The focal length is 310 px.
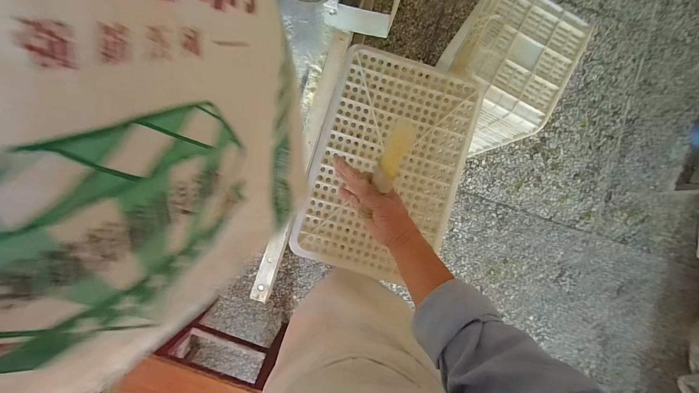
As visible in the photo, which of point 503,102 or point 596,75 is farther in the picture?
point 596,75

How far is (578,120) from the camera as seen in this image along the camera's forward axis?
134.4 cm

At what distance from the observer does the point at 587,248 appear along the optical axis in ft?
4.402

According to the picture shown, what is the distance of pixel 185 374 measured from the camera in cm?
77.3

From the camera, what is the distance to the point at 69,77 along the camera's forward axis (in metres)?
0.128

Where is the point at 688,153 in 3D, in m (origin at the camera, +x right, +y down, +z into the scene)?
(1.471, -0.187, 1.363)

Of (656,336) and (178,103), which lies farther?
(656,336)

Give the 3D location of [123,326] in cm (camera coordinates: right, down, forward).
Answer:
(-15.7, 9.0, 21.9)

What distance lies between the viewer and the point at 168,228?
0.721 ft

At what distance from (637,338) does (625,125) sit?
36.63 inches

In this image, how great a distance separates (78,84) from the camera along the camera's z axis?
132mm

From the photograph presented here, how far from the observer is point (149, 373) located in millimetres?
768

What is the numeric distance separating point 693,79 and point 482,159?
992mm

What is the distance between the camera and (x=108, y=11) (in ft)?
0.439

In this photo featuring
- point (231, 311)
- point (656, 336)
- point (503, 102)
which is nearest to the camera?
point (503, 102)

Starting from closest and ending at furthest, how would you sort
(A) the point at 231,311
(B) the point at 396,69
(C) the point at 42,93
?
(C) the point at 42,93 → (B) the point at 396,69 → (A) the point at 231,311

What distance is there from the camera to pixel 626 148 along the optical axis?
1.346 meters

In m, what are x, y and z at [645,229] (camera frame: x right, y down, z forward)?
(1.279, 0.142, 1.357)

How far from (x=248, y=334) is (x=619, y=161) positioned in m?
1.700

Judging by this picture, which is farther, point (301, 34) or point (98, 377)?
point (301, 34)

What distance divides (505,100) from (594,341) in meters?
1.228

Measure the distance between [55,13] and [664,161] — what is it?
193.5cm

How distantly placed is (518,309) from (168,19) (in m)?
1.520
